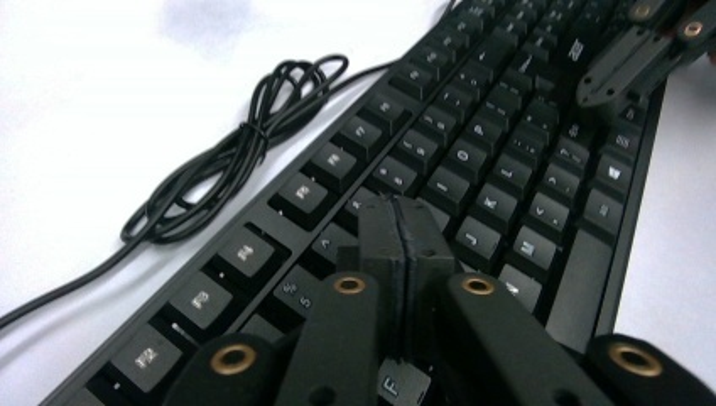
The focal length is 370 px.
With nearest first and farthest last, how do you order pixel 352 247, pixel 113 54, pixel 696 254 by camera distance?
pixel 352 247 < pixel 696 254 < pixel 113 54

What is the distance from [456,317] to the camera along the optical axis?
0.065 metres

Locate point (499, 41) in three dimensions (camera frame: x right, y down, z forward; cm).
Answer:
(7.8, -8.9, 20.2)

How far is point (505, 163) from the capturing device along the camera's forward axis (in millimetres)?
153

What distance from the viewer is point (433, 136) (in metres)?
0.158

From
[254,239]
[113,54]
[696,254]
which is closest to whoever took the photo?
[254,239]

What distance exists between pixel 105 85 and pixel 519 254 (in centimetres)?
20.4

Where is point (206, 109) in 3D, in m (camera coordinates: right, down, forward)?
(-0.074, -0.046, 0.179)

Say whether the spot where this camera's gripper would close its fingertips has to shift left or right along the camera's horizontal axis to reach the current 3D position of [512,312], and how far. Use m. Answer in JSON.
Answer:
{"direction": "right", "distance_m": 0.017}

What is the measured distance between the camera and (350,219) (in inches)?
5.10

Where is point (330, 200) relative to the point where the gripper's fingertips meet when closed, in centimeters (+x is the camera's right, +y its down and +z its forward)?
(-2.0, -0.8, 2.0)

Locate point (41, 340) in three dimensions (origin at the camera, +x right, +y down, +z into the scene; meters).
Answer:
(-0.101, 0.044, 0.116)

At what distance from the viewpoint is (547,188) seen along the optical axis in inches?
5.87

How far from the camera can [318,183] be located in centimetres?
14.0

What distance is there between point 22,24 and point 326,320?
0.254m

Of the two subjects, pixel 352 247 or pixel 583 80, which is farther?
pixel 583 80

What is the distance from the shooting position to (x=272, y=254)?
0.117 metres

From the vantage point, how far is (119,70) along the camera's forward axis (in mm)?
188

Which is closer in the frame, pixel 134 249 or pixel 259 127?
pixel 134 249

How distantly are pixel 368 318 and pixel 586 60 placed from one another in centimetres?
22.5

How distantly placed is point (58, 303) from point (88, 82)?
115 mm

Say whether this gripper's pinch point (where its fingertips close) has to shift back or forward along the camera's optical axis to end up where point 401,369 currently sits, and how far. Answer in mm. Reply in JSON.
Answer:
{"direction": "back", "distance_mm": 18}

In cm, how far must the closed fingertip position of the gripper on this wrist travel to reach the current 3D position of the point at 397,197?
1.0

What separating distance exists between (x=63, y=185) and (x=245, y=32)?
0.128 m

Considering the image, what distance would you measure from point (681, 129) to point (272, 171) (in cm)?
22.7

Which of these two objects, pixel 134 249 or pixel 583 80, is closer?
pixel 134 249

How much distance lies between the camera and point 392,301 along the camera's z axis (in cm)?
8.0
